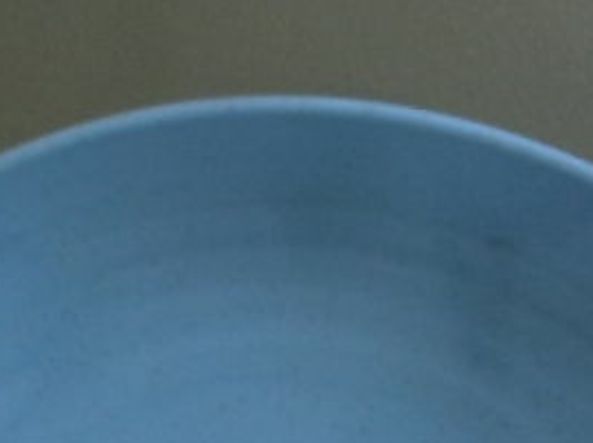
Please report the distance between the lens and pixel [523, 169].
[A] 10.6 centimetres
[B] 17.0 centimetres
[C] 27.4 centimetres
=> [B]
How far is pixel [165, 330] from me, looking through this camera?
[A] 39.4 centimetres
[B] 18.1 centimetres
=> [B]
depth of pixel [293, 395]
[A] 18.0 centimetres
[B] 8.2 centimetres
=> [A]
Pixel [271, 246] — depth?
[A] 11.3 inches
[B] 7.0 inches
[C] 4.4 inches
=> [B]
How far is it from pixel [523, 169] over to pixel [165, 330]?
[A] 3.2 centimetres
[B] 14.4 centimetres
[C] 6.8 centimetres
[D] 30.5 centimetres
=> [C]
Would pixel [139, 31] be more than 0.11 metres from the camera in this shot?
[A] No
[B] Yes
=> [B]
